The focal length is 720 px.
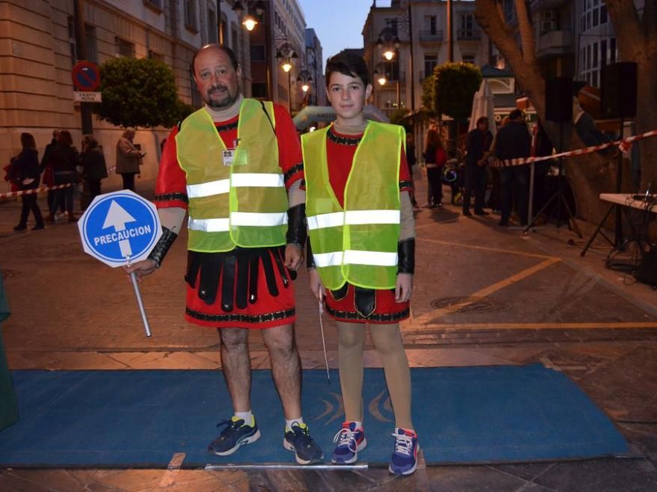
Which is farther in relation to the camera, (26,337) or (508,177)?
(508,177)

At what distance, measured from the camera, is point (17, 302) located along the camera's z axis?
7307 mm

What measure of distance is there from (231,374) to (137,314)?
333cm

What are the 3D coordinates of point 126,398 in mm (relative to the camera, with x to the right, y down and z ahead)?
(-1258, 950, 4474)

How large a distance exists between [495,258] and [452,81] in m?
17.8

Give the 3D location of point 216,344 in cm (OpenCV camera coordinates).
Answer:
(-88, 78, 568)

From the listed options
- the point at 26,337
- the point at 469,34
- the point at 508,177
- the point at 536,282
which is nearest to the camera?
the point at 26,337

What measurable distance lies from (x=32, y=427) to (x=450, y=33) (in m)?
20.8

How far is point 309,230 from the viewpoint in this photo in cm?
344

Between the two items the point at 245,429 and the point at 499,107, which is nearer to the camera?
the point at 245,429

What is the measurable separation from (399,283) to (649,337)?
315 cm

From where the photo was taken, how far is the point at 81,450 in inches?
148

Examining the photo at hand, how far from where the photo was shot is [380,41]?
31.4 m

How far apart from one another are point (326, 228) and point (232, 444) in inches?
48.9

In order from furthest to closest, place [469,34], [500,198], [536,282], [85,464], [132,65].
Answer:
1. [469,34]
2. [132,65]
3. [500,198]
4. [536,282]
5. [85,464]

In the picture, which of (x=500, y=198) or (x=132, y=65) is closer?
(x=500, y=198)

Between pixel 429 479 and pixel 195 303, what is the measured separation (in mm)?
1415

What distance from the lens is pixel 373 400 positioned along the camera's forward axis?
4.32 m

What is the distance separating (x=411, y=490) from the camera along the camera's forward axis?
10.7 ft

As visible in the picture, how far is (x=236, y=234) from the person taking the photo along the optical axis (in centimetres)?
342

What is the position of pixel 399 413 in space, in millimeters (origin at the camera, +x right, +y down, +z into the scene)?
(344, 817, 3486)

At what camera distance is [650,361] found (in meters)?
4.92

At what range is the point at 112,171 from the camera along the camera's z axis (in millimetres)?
23876
